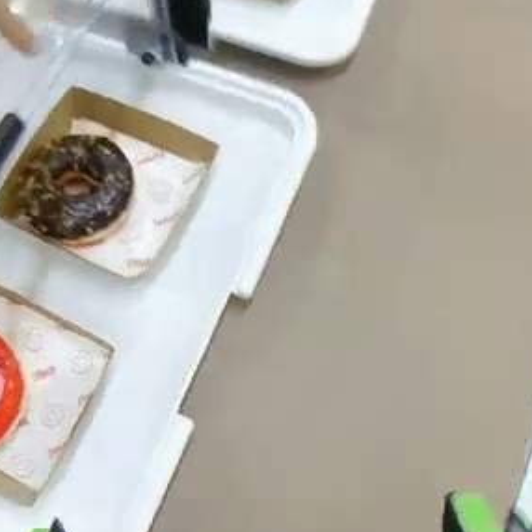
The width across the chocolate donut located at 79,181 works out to 9 cm.
